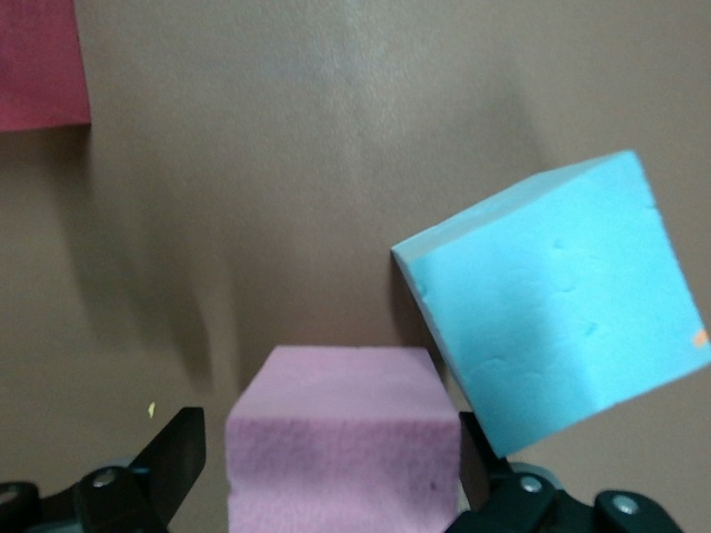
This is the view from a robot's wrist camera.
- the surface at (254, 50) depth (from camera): 15.5 cm.
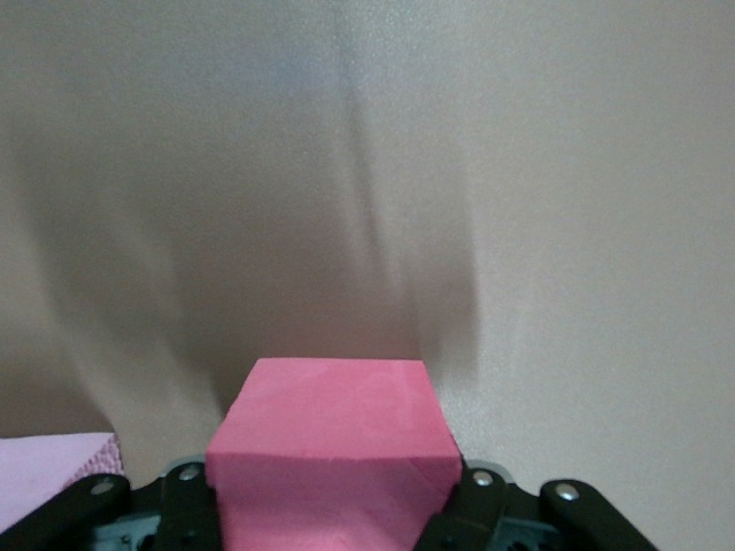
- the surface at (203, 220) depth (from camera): 14.9 cm.
